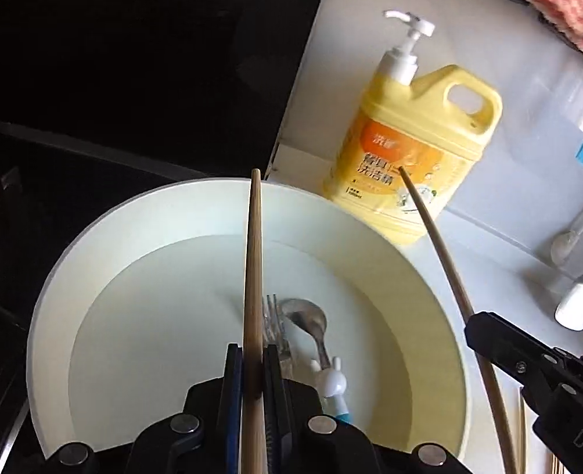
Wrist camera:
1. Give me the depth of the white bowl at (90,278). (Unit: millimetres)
218 millimetres
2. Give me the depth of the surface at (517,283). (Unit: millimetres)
471 millimetres
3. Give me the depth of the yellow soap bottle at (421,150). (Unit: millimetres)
323 millimetres
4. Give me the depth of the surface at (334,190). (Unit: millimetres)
376 millimetres
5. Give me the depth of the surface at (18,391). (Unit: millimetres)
178 millimetres
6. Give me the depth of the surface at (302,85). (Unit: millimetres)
387 millimetres
